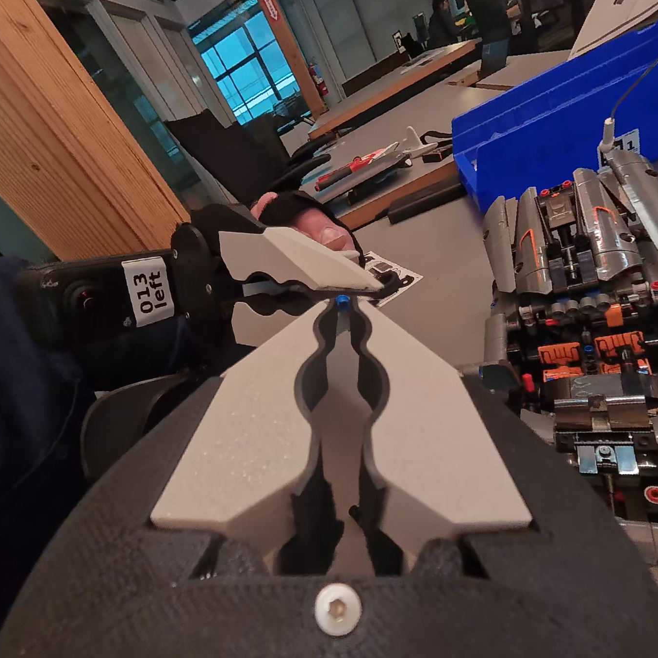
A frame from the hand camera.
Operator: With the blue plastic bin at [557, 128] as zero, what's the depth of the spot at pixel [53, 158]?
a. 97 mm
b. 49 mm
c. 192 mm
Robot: c. 192 mm
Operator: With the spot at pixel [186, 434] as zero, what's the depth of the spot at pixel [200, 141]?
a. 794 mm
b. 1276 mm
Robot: b. 1276 mm
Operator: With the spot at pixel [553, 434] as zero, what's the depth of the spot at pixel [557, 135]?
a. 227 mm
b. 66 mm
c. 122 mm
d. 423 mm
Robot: a. 227 mm
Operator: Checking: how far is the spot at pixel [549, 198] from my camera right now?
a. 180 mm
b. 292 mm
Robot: b. 292 mm
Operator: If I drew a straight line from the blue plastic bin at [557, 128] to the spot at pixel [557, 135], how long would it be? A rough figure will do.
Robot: 7 mm.
